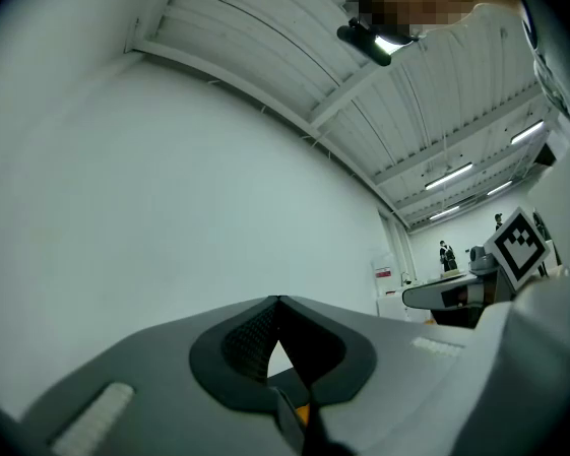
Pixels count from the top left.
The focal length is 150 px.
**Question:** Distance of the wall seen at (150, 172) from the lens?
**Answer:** 52.0 cm

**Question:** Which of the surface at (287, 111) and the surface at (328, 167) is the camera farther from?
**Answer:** The surface at (328, 167)

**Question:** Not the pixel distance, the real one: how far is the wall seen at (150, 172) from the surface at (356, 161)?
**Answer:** 252.7 cm

